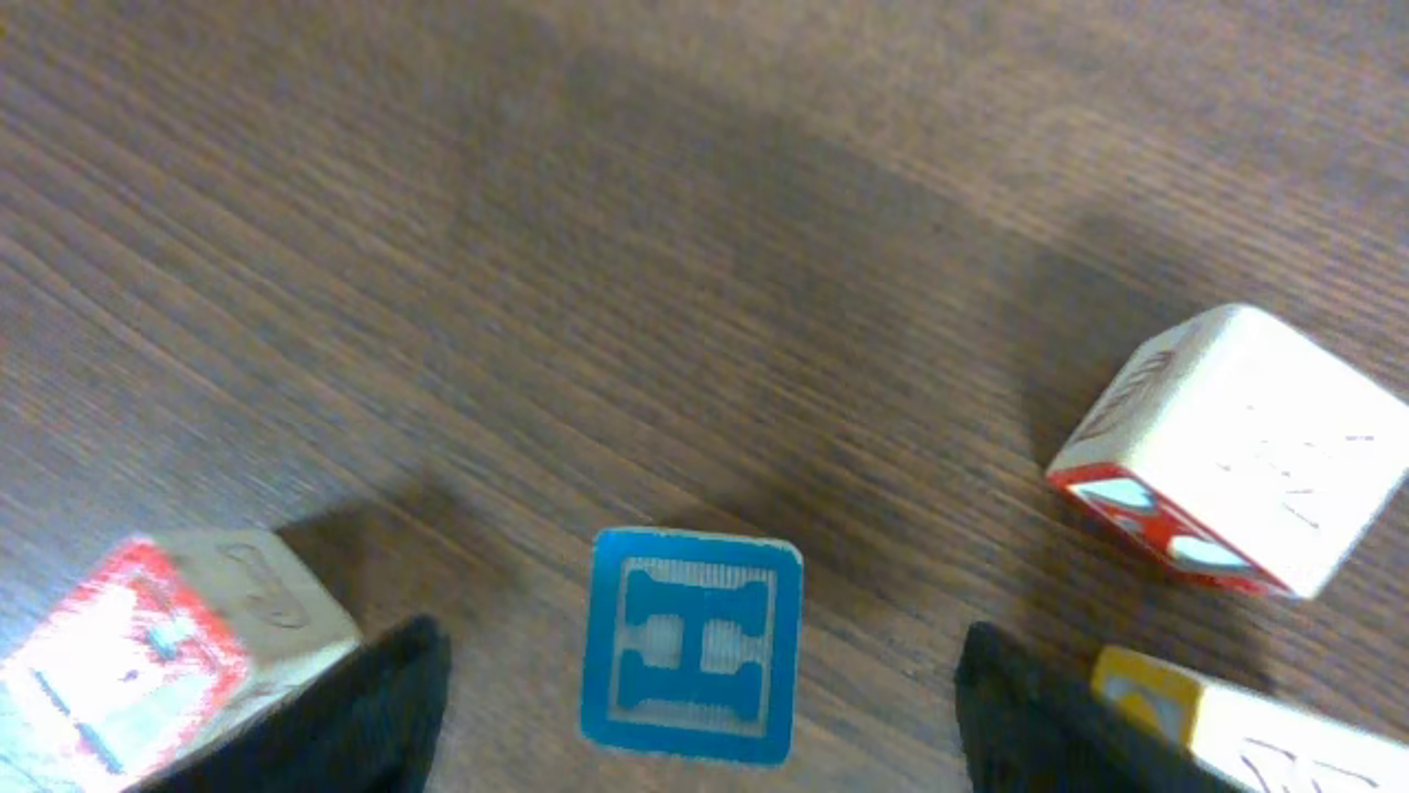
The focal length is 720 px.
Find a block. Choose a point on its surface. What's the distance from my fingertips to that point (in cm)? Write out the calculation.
Where the fingertips would meet: at (696, 657), depth ~ 9.5 cm
Block: at (696, 593), depth ~ 10.0 cm
Forward = object depth - fingertip depth = 10.0 - 9.5 = 0.5 cm
Right of the fingertips ~ 0.0 cm
Down from the fingertips ~ -0.7 cm
Total distance = sqrt(forward**2 + right**2 + down**2) = sqrt(0.5**2 + 0.0**2 + (-0.7)**2) = 0.9 cm
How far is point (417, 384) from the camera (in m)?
0.14
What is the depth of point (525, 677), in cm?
13.1
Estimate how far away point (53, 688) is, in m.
0.11
